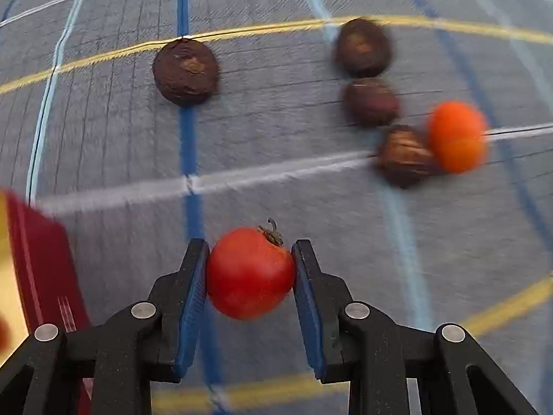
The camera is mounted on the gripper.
Prompt: Should the dark fruit seen at (183, 66) go left or right if it is to be horizontally centred in this photo?
Response: right

Prompt: To reach where the dark fruit seen at (183, 66) sits, must the small red tomato seen at (251, 269) move closer to the camera or farther from the camera?
Response: farther

Prompt: Would a finger opening of 5 centimetres be too small for the dark fruit seen at (183, 66)? Reply YES or NO.
Response: NO

Prompt: In the image, to move the small red tomato seen at (251, 269) to the dark fruit seen at (183, 66), is the direction down or up?
Response: up

